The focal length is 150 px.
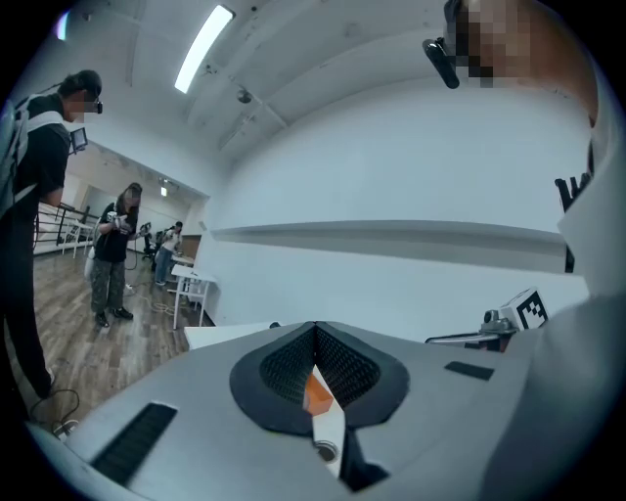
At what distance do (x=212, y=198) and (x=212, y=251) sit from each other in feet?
3.452

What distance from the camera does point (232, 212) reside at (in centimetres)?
184.8

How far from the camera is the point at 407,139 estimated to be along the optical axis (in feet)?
2.377

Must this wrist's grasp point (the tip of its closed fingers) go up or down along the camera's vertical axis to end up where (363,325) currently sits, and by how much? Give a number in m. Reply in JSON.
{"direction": "down", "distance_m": 0.389}

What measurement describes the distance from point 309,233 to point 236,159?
275.8 cm

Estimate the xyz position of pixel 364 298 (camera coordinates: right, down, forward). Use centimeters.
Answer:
(29.6, 29.0, 82.8)

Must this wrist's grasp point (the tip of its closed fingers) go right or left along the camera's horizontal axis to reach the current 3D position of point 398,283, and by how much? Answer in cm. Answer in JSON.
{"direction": "right", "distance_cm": 45.8}

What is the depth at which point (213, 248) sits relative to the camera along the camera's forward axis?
232.2cm

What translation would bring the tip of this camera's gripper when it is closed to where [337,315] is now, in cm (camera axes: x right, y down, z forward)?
(14.2, 36.5, 78.2)

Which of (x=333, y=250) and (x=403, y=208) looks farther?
(x=333, y=250)

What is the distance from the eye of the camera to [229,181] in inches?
95.26

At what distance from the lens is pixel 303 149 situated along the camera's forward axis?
4.265 feet

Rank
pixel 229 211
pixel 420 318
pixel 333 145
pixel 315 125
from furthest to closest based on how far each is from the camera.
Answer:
pixel 229 211 → pixel 315 125 → pixel 333 145 → pixel 420 318

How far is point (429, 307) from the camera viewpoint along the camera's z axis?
2.038 feet

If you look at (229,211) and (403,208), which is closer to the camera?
(403,208)

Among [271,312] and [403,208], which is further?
[271,312]

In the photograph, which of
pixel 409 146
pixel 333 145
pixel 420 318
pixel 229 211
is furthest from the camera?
pixel 229 211

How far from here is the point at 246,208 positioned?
63.38 inches

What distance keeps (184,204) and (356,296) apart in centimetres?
681.5

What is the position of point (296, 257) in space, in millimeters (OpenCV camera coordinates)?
(-145, 62, 1203)

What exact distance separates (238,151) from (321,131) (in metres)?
2.035

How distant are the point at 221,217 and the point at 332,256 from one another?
1989mm

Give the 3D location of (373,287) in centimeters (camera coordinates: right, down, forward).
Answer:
(34.4, 21.7, 81.8)

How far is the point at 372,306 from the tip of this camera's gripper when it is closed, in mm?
803

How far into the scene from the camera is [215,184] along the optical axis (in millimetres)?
2419

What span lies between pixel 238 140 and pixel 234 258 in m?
2.097

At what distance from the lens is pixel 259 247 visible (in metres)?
1.539
